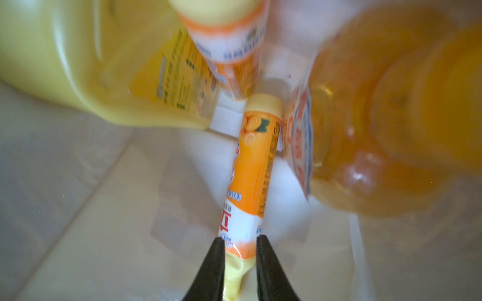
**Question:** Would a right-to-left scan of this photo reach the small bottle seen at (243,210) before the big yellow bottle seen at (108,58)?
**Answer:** Yes.

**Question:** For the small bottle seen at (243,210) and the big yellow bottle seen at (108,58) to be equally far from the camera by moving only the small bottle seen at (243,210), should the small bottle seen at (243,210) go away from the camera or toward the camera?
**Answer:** Toward the camera.

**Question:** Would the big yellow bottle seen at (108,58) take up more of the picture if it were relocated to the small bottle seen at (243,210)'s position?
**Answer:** No.

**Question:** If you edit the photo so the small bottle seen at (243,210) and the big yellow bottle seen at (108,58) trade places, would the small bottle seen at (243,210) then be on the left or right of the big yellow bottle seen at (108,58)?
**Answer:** Left.

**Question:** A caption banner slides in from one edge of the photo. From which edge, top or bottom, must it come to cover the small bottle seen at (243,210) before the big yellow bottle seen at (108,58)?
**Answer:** Bottom.

